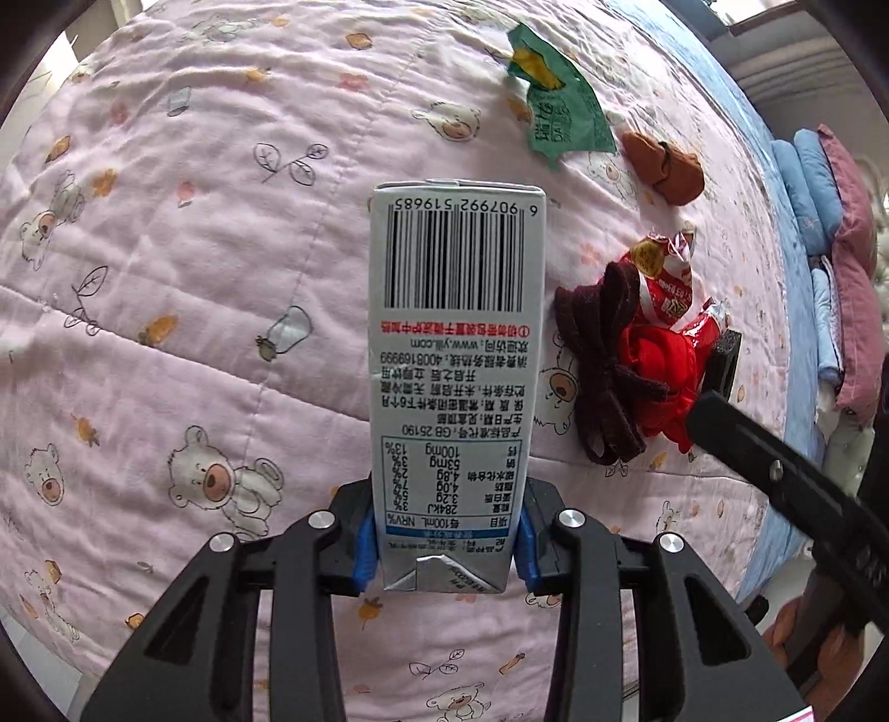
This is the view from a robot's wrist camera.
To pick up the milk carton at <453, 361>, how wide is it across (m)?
0.036 metres.
